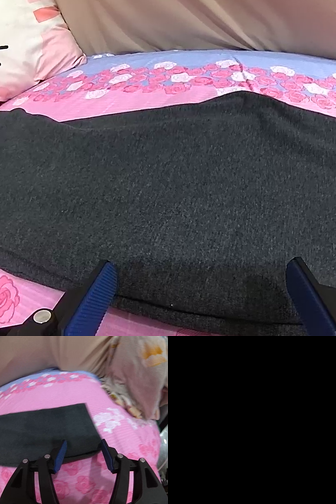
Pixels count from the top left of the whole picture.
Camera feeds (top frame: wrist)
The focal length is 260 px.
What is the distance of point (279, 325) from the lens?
0.10m

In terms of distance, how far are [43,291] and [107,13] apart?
539mm

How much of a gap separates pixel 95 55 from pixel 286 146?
56.1cm

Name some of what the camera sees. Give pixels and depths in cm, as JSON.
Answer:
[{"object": "dark grey pants", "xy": [201, 200], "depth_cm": 16.5}]

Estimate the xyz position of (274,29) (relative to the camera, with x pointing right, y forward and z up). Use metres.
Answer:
(0.181, 0.388, 0.258)

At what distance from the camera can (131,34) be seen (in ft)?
1.69

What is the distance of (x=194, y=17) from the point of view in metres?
0.43

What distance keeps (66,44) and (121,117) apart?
406mm

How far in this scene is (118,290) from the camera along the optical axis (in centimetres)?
12.6

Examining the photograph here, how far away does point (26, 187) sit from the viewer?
0.624ft

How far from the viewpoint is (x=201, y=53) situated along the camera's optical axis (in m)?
0.47

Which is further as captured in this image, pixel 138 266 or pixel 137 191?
pixel 137 191

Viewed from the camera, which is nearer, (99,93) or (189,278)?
(189,278)

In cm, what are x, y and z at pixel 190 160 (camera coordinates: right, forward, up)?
(1.7, 19.4, 0.6)

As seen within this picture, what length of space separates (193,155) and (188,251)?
0.272 ft

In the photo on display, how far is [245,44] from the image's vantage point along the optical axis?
0.45 m

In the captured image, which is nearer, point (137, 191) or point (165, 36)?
point (137, 191)

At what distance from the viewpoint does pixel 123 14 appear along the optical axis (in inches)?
18.46
